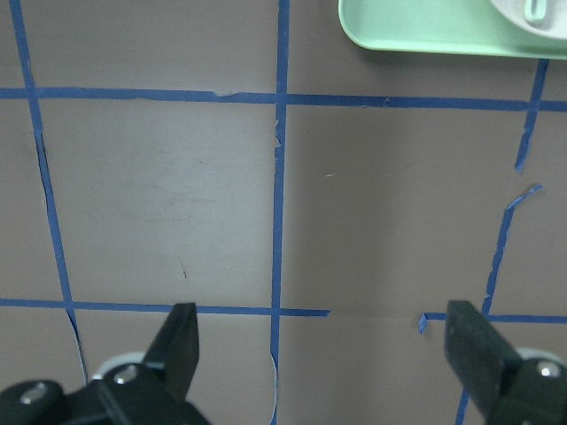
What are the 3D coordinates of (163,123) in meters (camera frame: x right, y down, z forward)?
(-0.123, -0.085, 0.400)

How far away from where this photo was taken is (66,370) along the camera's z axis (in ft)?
1.666

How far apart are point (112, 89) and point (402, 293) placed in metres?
0.366

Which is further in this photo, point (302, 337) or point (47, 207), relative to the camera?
point (302, 337)

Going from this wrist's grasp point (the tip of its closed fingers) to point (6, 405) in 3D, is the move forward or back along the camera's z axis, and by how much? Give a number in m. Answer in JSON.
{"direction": "back", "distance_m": 0.070}

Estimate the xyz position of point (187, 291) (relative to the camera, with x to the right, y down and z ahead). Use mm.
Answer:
(-116, 90, 464)

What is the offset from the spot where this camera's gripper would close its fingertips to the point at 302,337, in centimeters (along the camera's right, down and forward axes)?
(0.2, 11.0, 32.6)

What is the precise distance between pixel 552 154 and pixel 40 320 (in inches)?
22.98

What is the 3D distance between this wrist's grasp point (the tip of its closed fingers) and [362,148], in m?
0.273

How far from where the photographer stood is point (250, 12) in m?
0.366

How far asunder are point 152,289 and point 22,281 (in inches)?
5.80

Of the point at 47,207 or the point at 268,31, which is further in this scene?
the point at 47,207

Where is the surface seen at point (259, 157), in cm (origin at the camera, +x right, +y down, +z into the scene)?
(-3.1, -5.4, 41.0)

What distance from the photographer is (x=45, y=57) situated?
0.381m

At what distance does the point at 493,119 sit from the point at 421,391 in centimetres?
33.3

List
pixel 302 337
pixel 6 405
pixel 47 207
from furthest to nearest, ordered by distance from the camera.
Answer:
1. pixel 302 337
2. pixel 47 207
3. pixel 6 405

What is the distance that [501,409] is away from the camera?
0.261ft

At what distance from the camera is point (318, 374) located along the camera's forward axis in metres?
0.503

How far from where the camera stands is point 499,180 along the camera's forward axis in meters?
0.415

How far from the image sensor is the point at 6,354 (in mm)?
501

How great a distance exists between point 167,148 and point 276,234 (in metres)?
0.140

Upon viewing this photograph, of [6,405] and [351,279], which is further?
[351,279]

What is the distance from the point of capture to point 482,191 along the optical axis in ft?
1.376

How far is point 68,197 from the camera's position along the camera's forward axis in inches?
16.82

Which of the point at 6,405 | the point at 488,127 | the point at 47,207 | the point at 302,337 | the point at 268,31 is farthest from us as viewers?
the point at 302,337

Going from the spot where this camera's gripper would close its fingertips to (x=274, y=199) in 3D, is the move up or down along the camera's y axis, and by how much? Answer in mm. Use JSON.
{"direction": "up", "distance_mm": 51}

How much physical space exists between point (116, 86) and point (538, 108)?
397 mm
